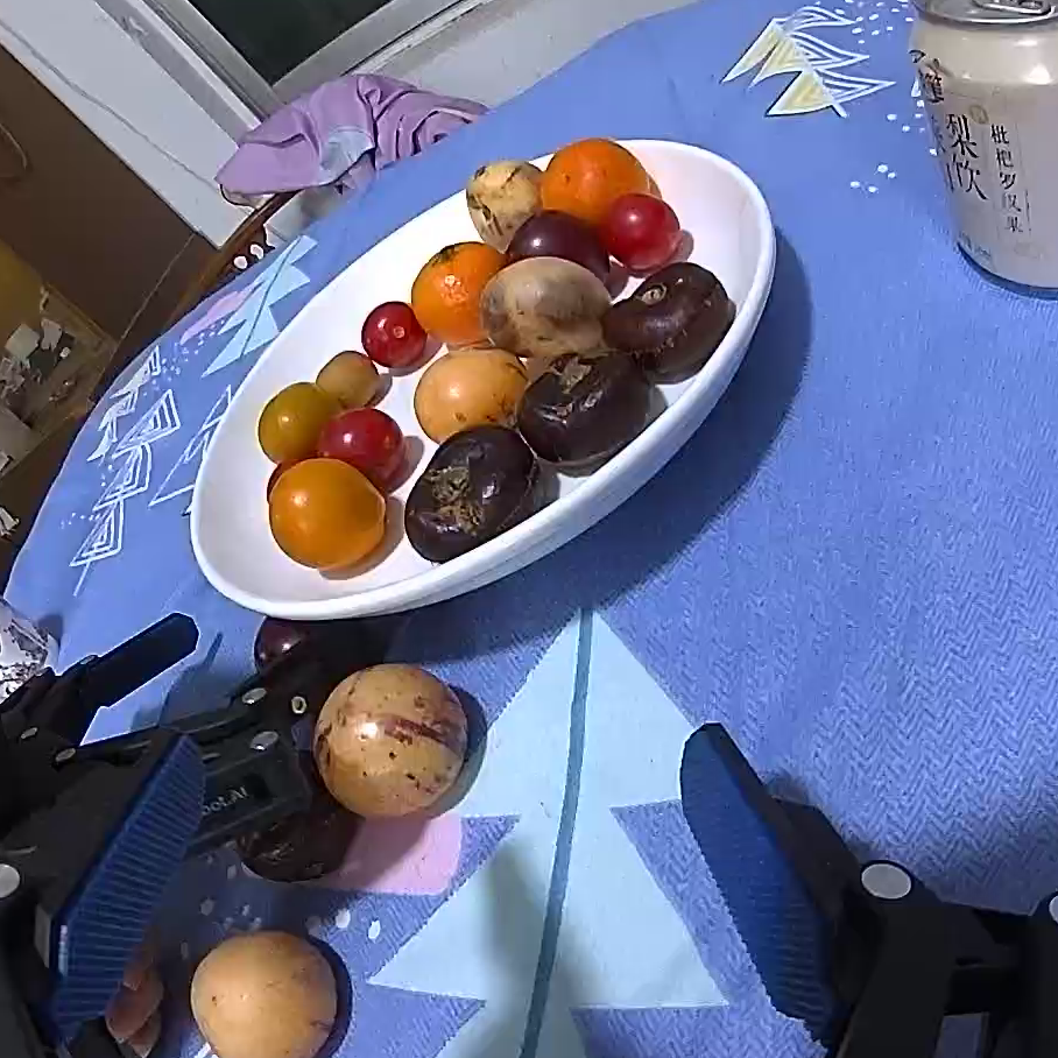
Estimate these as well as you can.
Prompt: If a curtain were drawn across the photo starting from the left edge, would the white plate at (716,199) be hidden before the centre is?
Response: no

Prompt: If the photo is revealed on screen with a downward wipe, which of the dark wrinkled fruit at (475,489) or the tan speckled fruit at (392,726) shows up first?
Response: the dark wrinkled fruit

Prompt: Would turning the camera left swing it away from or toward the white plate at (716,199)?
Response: away from

